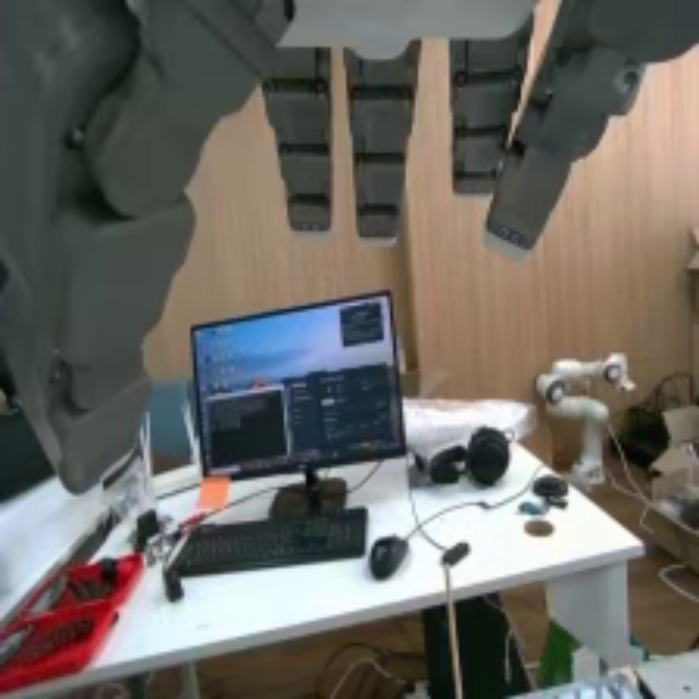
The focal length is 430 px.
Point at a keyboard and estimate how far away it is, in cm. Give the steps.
Location: (269, 544)
Endpoints: (180, 553), (366, 532)
Apparent size = sqrt((366 - 180)^2 + (553 - 532)^2) = 187 px
Real size ≈ 43.1 cm
Distance = focal length * real size / apparent size = 430 * 43.1 / 187 = 99.1 cm
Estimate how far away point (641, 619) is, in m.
1.759
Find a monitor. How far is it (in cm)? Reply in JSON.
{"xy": [298, 391], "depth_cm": 111.5}
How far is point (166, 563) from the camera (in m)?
0.979
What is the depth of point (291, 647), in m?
1.820
